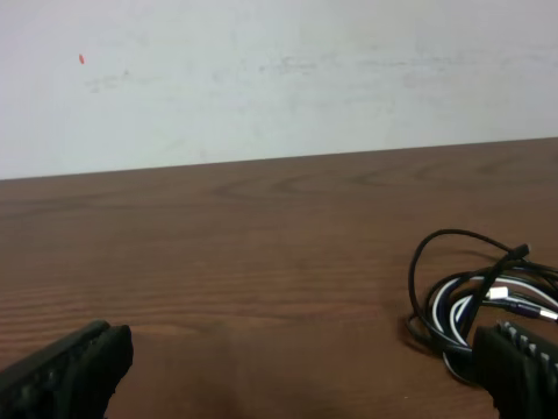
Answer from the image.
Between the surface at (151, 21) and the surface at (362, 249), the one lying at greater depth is the surface at (151, 21).
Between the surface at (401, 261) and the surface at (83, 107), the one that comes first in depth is the surface at (401, 261).
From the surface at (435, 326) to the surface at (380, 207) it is 20.3 centimetres.
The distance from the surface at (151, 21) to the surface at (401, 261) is 44.3 centimetres.
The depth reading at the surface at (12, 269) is 40.6 centimetres.
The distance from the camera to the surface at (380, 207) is 47.0 centimetres.
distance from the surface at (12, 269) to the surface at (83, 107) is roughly 25.7 centimetres
